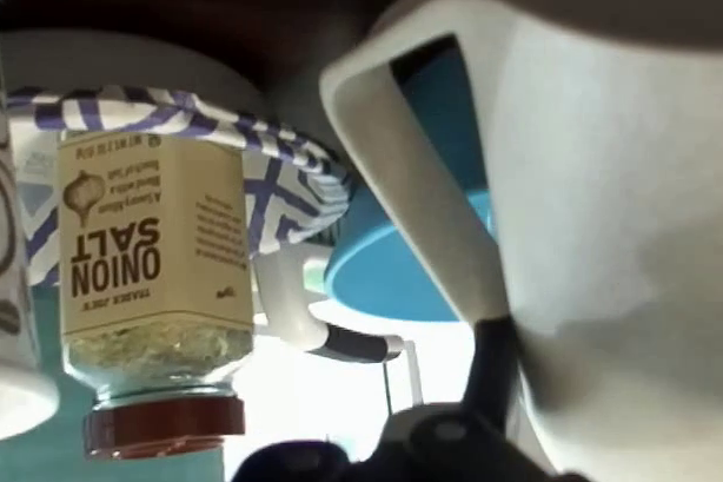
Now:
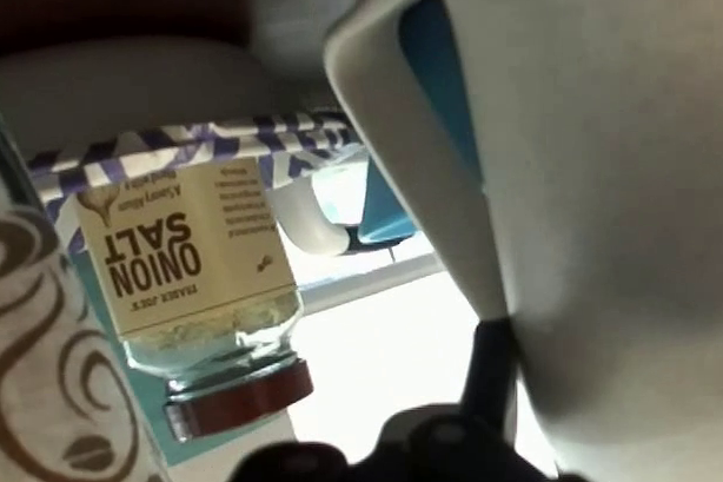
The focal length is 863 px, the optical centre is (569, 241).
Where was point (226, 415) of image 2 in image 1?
[143, 431]
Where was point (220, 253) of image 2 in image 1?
[182, 264]
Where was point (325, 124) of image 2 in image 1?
[307, 144]
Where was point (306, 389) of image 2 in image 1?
[237, 430]
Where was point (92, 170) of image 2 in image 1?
[69, 105]
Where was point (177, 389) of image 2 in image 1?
[103, 399]
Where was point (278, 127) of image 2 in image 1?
[259, 125]
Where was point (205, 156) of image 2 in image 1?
[180, 124]
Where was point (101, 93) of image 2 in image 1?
[106, 71]
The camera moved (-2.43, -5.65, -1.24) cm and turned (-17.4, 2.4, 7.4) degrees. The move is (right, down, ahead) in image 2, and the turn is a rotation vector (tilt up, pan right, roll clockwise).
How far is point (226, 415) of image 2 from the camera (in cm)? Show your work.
In image 1: (143, 431)
Lens distortion: small
Corrected for the turn = (143, 431) rotated by (17.4, -2.4, -7.4) degrees = (122, 223)
Disparity in y = 223 - 415 = -192 px
Pixels from centre = 223 - 241 = -18 px
Depth = (focal length * move down - pixels from centre * move ahead) / disparity = (863 * (-5.65) - (-18) * (-1.24)) / (-192) = (-4875.95 - 22.32) / (-192) = -4898.27 / (-192) = 25.5 cm
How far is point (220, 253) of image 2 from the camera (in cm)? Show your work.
In image 1: (182, 264)
Lens distortion: small
Corrected for the turn = (182, 264) rotated by (17.4, -2.4, -7.4) degrees = (114, 50)
Disparity in y = 50 - 253 = -203 px
Pixels from centre = 50 - 241 = -191 px
Depth = (focal length * move down - pixels from centre * move ahead) / disparity = (863 * (-5.65) - (-191) * (-1.24)) / (-203) = (-4875.95 - 236.84) / (-203) = -5112.79 / (-203) = 25.2 cm
